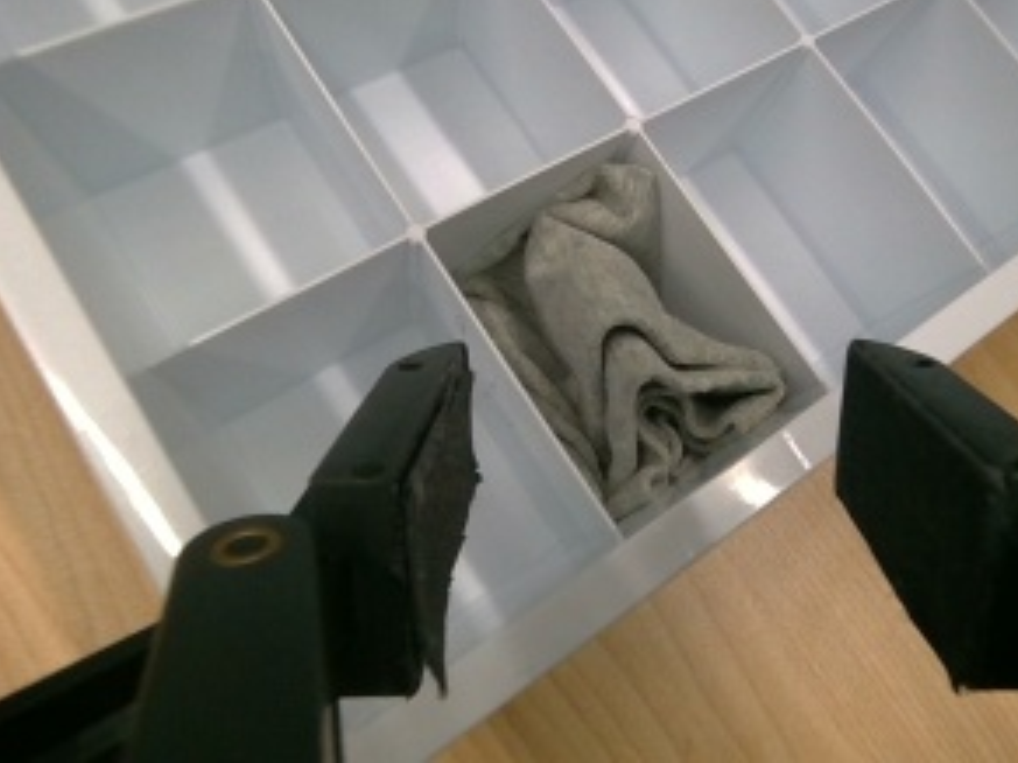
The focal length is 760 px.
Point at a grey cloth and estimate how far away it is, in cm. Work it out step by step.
Position in the image: (648, 390)
Opposite edges: (542, 212), (703, 454)
Size in pixels = sqrt((703 - 542)**2 + (454 - 212)**2) = 291 px
Physical size ~ 6.9 cm
Distance = focal length * physical size / size in pixels = 760 * 6.9 / 291 = 18.0 cm
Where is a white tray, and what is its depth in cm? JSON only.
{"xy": [236, 113], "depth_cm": 20.6}
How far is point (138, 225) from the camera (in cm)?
20.1
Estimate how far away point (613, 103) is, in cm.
18.6
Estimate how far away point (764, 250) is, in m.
0.240
